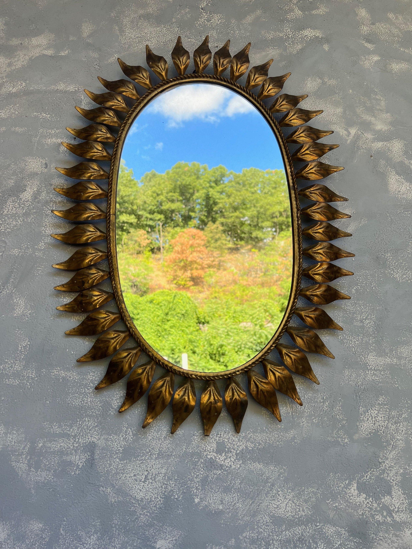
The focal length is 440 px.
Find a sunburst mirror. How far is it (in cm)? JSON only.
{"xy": [202, 234], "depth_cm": 72.9}
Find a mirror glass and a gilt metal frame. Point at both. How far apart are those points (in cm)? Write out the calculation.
Mirror glass: at (204, 227), depth ≈ 73.0 cm
Gilt metal frame: at (95, 256), depth ≈ 71.3 cm
Offset across the image ≈ 18.0 cm
Depth offset = 73.0 - 71.3 = 1.7 cm
Total distance = sqrt(offset across the image^2 + depth offset^2) = sqrt(18.0^2 + 1.7^2) = 18.1 cm
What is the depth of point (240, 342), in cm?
72.2
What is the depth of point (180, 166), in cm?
72.5
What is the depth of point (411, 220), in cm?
79.8
